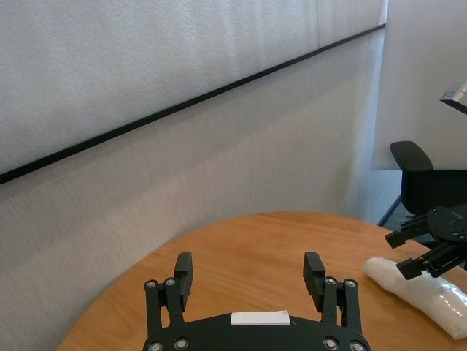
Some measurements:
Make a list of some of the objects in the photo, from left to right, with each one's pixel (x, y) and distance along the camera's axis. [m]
black office chair: [424, 188], 0.997 m
white plastic-wrapped roll: [443, 301], 0.321 m

